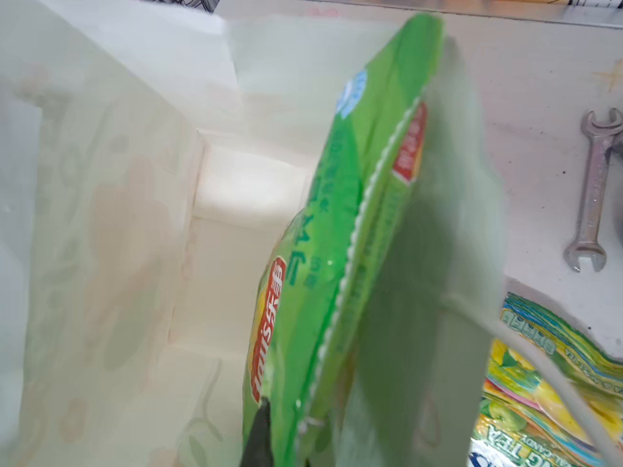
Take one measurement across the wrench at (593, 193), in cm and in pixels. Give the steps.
True span ≈ 12.3 cm
Opposite edges: (584, 256), (604, 123)
Apparent span = sqrt((604 - 584)^2 + (256 - 123)^2) = 134 px
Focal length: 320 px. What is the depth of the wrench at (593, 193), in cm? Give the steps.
Depth = focal length * true span / apparent span = 320 * 12.3 / 134 = 29.4 cm
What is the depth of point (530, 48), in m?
0.346
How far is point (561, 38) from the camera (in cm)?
33.8
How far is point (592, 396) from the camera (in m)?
0.233
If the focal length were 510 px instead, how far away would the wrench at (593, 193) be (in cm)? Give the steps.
Depth = focal length * true span / apparent span = 510 * 12.3 / 134 = 46.8 cm
